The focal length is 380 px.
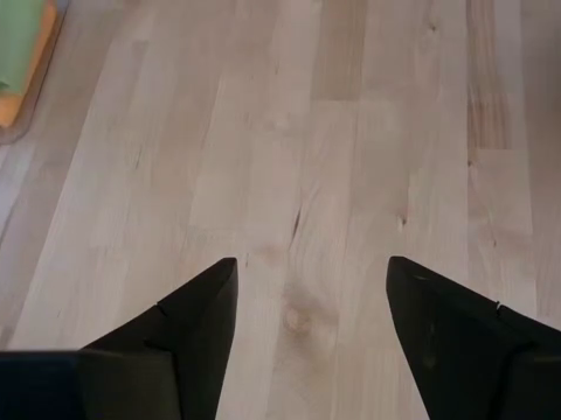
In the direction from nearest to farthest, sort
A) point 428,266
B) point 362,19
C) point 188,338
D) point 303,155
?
point 188,338, point 428,266, point 303,155, point 362,19

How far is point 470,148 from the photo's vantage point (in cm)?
32.5

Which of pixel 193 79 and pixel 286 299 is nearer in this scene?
pixel 286 299

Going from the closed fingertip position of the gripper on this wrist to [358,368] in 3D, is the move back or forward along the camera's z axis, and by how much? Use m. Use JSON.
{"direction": "forward", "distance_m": 0.172}

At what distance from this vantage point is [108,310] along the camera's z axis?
12.78 inches

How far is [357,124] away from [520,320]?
11.74 inches

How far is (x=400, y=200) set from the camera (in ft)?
1.047

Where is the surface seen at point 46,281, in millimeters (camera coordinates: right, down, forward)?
(-216, 66, 342)

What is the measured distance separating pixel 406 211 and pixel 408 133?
74mm

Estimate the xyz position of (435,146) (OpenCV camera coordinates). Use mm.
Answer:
(134, -55, 330)

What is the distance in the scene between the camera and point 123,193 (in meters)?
0.361

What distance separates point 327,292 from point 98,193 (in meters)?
0.238

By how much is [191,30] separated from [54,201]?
0.758 feet

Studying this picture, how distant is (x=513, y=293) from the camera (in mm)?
283

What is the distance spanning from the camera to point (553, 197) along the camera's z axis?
11.89 inches

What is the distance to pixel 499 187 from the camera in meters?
0.310

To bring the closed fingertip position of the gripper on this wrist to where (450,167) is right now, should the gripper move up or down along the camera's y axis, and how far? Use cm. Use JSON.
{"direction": "up", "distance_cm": 5.6}

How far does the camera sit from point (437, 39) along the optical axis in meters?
0.366

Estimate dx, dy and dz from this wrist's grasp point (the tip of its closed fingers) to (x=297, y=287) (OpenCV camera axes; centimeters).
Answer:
(0.5, 4.3, 19.8)

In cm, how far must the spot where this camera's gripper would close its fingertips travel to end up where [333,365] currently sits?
20.3

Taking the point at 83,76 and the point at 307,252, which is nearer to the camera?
the point at 307,252

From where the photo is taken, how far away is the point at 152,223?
34.6 centimetres

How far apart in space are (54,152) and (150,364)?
0.410m

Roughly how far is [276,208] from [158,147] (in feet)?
0.450

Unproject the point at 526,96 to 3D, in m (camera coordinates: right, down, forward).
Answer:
(0.216, -0.100, 0.333)

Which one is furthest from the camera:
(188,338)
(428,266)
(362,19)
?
(362,19)

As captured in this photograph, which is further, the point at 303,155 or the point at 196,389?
the point at 303,155
